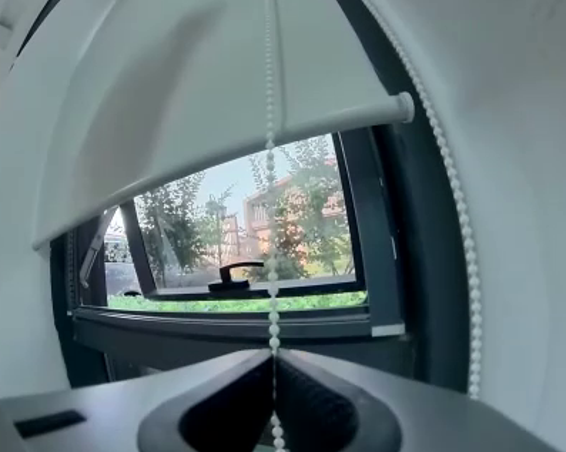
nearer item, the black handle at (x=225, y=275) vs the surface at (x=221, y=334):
surface at (x=221, y=334)
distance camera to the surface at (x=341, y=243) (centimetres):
43
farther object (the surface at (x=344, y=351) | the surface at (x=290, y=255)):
surface at (x=290, y=255)
